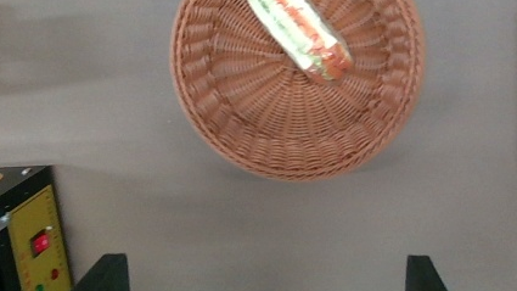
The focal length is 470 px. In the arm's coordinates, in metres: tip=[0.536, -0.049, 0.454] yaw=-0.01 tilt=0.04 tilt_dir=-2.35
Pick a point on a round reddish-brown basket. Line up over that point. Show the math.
Round reddish-brown basket: at (282, 126)
Going straight down, the gripper lands at: (303, 86)
Offset right in the image ≈ -0.026 m
Offset up in the image ≈ -0.051 m
Image right, in the arm's axes = (cos(yaw), sin(yaw)) = (cos(-0.01), sin(-0.01)) = (1.000, -0.010)
Image up, in the arm's axes = (-sin(yaw), cos(yaw)) = (0.010, 1.000)
Move = offset right × image right + offset up × image up = -0.026 × (1.000, -0.010) + (-0.051) × (0.010, 1.000) = (-0.027, -0.051) m
New position = tip + move = (0.536, -0.049) + (-0.027, -0.051) = (0.509, -0.100) m
Length of the move = √((-0.027)² + (-0.051)²) = 0.058 m
Already lined up (within 0.02 m)? 0.058 ≥ 0.02, so no
